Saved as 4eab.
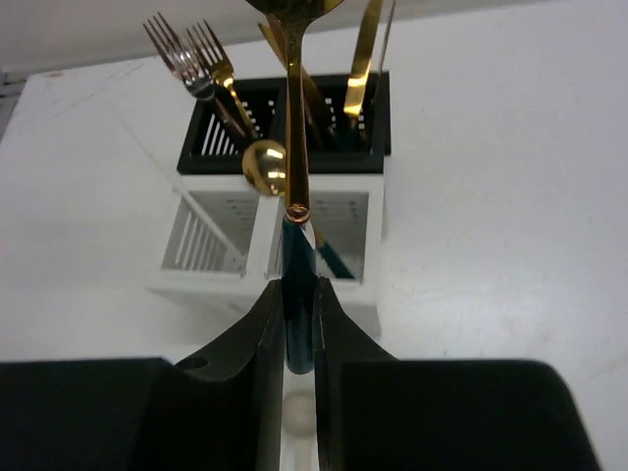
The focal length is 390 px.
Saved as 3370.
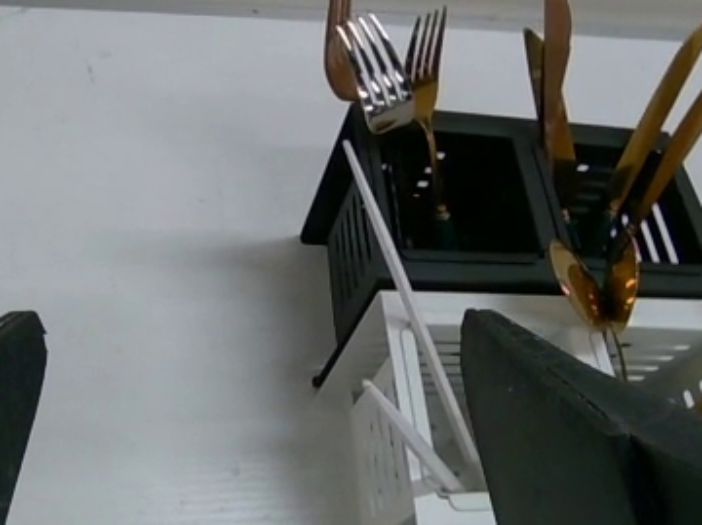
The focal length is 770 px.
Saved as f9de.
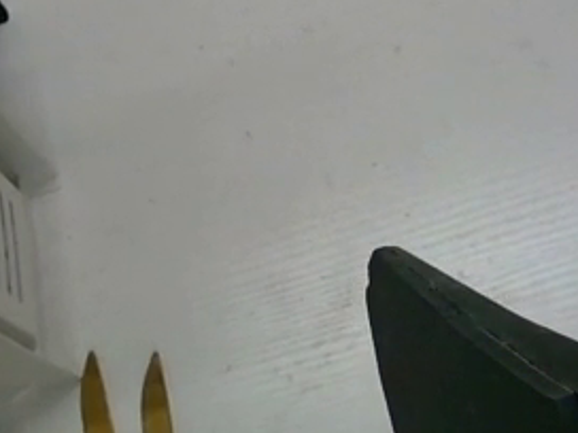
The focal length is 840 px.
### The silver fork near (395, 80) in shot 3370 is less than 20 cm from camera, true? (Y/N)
N

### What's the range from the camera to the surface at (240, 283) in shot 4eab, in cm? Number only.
29.8

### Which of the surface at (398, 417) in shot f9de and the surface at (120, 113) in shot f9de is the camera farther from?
surface at (120, 113) in shot f9de

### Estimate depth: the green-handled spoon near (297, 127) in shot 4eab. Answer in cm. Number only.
13.0

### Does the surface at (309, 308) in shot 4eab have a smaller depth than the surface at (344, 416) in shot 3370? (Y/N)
Y

